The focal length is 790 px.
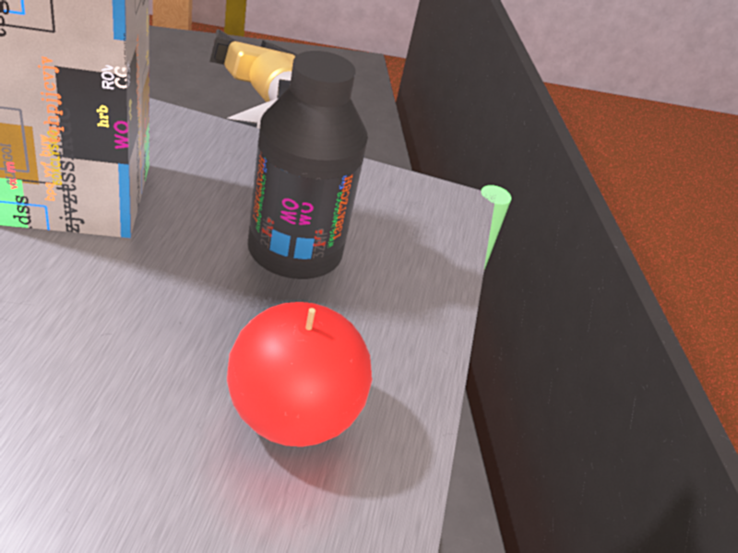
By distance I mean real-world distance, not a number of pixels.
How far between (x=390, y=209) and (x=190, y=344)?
16.5cm

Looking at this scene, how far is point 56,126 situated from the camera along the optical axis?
37.7cm

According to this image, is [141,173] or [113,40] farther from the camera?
[141,173]

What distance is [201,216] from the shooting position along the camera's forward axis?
1.479ft

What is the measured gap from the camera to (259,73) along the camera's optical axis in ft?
3.517

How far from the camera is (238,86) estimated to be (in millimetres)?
1744

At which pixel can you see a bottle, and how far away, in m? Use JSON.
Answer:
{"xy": [307, 170], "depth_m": 0.379}

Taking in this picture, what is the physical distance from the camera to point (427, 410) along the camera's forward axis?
0.376 metres

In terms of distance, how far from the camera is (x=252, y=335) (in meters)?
0.324

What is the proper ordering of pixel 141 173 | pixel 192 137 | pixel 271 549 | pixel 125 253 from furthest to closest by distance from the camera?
pixel 192 137, pixel 141 173, pixel 125 253, pixel 271 549

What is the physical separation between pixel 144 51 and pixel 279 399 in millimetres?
209

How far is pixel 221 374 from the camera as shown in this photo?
14.55 inches

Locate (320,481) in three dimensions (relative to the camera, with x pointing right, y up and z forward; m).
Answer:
(-0.021, -0.088, 0.337)

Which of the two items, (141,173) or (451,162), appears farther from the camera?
(451,162)

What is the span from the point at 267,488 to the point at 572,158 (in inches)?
32.25

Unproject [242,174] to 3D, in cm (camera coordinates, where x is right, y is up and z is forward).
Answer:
(-7.8, 6.3, 48.7)

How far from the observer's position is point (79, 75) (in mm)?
359
